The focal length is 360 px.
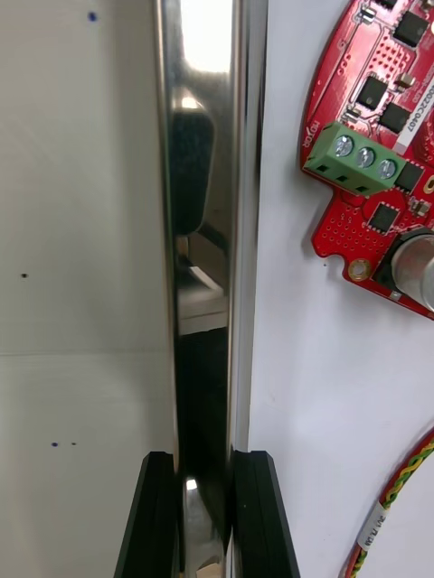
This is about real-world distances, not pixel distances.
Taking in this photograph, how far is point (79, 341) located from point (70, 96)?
0.212 feet

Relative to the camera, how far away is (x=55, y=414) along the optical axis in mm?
113

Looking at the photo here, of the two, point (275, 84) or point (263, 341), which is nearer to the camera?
point (275, 84)

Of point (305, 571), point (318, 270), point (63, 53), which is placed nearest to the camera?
point (63, 53)

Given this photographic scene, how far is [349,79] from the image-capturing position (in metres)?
0.09

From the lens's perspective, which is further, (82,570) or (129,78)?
(82,570)

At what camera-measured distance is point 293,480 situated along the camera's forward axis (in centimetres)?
13.8

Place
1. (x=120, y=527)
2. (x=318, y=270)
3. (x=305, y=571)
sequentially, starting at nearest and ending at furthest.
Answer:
(x=318, y=270)
(x=120, y=527)
(x=305, y=571)

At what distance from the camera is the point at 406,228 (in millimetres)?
101

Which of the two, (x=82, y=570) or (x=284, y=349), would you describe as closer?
(x=284, y=349)

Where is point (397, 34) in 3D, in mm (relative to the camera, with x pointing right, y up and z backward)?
(44, 60, -83)

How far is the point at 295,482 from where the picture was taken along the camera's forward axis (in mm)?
138

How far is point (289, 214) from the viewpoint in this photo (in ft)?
0.32

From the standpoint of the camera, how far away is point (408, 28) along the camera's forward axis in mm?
82

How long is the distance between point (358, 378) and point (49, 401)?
0.334 ft

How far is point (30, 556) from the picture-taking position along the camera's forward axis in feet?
0.45

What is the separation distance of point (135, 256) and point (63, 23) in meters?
0.05

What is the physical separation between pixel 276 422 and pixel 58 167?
4.13 inches

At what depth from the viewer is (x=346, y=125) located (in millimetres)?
89

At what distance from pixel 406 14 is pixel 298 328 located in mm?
83

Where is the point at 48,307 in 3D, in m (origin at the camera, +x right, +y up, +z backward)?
(-0.045, -0.005, -0.100)

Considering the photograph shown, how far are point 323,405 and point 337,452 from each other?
0.083 ft

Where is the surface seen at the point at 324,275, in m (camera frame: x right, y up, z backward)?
(0.034, 0.004, -0.105)
